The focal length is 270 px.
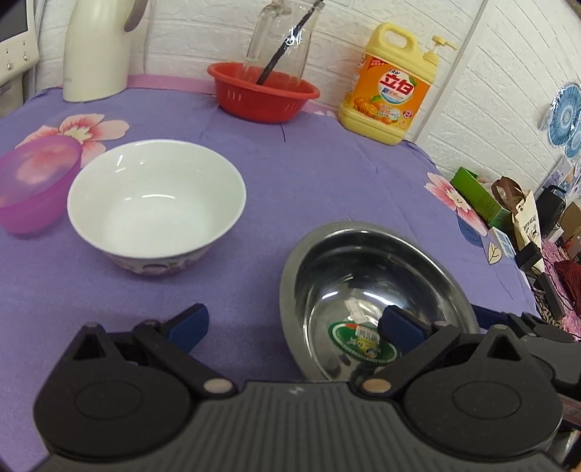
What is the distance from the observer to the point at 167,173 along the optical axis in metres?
0.181

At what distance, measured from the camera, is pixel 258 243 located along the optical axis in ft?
0.689

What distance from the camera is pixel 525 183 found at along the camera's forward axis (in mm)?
843

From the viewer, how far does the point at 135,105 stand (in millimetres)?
314

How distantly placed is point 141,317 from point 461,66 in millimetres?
765

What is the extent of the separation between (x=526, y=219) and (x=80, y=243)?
100.4 cm

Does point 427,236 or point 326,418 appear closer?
point 326,418

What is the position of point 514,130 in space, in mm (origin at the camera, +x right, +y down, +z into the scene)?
(724, -372, 638)

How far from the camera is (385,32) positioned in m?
0.363

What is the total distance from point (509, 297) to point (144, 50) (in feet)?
2.441

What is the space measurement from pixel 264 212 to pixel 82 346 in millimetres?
187

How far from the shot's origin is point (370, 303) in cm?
17.8

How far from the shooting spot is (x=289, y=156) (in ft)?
1.068

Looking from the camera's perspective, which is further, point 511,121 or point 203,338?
point 511,121

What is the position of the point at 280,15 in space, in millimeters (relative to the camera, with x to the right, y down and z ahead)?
(-28, -319, 282)

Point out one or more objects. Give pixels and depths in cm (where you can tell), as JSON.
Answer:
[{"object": "steel bowl", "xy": [363, 269], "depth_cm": 18.5}, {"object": "white bowl", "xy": [156, 203], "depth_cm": 18.1}, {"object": "white thermos", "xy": [98, 47]}, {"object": "yellow detergent bottle", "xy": [389, 84], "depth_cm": 41.5}, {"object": "red basket", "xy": [261, 91], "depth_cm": 31.7}, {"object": "pink plastic bowl", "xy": [33, 185]}]

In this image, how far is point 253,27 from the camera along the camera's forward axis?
1.282 ft

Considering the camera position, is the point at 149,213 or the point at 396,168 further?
the point at 396,168
